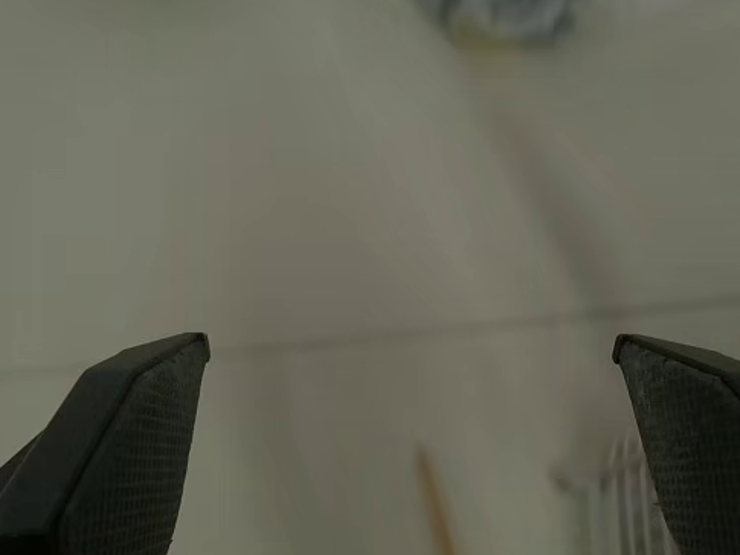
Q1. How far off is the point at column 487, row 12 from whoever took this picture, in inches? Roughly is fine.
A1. approx. 15 in

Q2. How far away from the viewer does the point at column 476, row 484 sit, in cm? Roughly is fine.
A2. approx. 24 cm

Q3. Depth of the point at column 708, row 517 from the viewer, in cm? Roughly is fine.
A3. approx. 8 cm

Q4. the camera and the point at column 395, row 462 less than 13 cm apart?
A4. no

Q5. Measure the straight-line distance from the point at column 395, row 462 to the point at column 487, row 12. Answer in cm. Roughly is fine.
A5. approx. 28 cm

